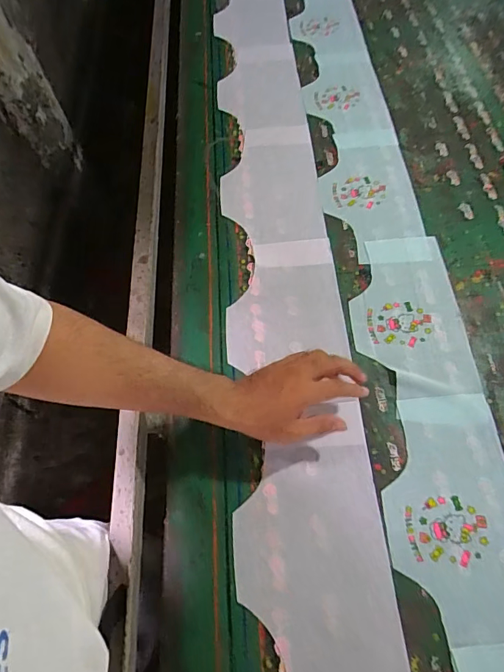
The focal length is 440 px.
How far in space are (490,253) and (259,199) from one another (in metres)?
0.381

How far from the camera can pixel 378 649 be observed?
0.439m

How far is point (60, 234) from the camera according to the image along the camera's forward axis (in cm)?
145.6

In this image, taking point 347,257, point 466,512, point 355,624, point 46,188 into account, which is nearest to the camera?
point 355,624

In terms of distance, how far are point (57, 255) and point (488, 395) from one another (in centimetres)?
135.4

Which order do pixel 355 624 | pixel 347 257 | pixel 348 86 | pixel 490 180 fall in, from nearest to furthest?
pixel 355 624, pixel 347 257, pixel 490 180, pixel 348 86

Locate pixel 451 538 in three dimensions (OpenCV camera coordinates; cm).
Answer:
(22.5, 22.9, 49.2)

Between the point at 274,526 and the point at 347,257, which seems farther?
the point at 347,257

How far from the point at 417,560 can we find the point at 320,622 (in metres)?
0.126

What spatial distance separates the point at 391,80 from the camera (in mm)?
932

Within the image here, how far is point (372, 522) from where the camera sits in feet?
1.648

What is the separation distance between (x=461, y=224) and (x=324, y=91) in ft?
1.399

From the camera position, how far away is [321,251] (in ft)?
2.261

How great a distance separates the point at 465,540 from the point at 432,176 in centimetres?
59.4

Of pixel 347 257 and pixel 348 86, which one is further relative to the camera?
pixel 348 86

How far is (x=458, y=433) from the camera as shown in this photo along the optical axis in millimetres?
548

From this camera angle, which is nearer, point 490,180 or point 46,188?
point 490,180

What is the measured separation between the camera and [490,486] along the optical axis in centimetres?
51.7

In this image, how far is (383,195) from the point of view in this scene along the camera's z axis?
2.490 ft

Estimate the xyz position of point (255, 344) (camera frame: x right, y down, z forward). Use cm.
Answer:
(0.5, 1.2, 61.4)

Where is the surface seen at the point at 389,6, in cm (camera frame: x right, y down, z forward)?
(34.3, -82.3, 108.7)

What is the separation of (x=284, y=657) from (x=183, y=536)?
0.525ft

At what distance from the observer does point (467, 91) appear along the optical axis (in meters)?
0.912
